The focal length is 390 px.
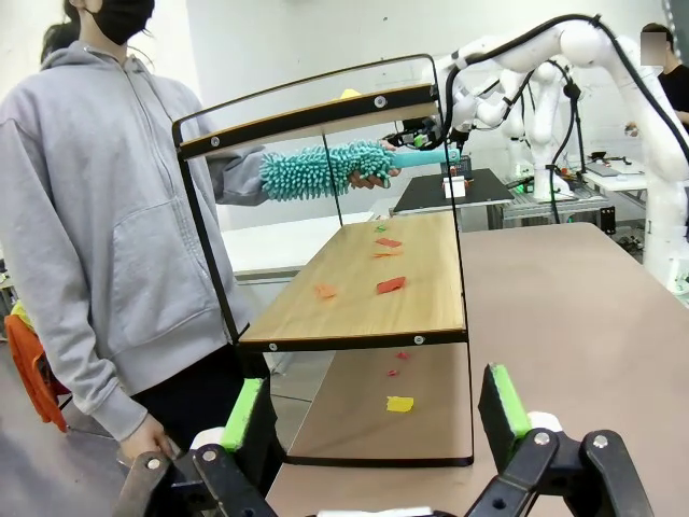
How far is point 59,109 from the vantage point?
380 mm

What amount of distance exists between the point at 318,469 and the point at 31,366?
6.781ft

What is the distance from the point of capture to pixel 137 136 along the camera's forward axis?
485mm

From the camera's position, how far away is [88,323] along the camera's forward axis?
42.8cm

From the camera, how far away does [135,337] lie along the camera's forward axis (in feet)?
1.570

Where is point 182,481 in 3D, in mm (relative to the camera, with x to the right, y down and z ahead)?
(-44, 58, 87)

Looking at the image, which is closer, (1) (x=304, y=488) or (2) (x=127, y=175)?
(1) (x=304, y=488)

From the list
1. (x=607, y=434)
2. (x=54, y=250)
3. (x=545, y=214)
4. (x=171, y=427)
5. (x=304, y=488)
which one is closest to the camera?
(x=607, y=434)

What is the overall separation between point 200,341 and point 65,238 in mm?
263

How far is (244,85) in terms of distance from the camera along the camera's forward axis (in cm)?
222.0

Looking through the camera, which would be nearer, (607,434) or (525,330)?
(607,434)

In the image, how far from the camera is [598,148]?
9.460 feet

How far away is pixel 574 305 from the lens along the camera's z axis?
57.3 cm

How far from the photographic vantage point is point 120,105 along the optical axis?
467 mm

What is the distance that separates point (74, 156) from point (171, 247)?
0.625 ft

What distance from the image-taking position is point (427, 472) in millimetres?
343

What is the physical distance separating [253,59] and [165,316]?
238.4 cm

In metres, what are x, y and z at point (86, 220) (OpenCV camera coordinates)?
(-0.337, -0.058, 0.428)

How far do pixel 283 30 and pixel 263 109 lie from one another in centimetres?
113.5

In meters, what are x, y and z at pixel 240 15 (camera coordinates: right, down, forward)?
(-0.699, -1.651, 2.154)

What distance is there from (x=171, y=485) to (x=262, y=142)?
0.252 meters

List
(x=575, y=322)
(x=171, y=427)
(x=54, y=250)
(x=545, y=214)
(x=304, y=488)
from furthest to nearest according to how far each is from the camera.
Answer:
(x=545, y=214) > (x=171, y=427) > (x=575, y=322) > (x=54, y=250) > (x=304, y=488)

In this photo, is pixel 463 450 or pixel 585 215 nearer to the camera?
pixel 463 450
